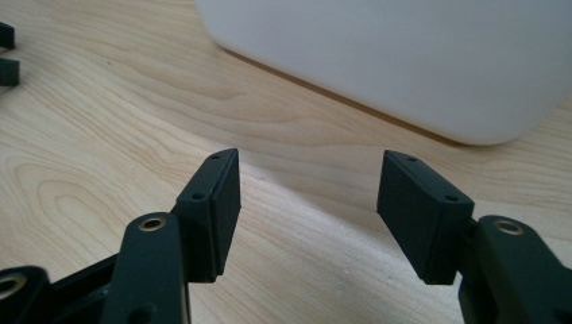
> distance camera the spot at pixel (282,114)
It's 201 millimetres away.
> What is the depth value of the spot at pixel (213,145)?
It's roughly 194 millimetres from the lens.
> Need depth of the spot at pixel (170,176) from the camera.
Estimated at 184 millimetres.
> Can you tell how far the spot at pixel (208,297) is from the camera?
I'd estimate 142 millimetres.
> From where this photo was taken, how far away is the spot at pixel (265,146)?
The camera is 188 millimetres from the spot at pixel (265,146).
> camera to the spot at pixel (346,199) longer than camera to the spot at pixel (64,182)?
no
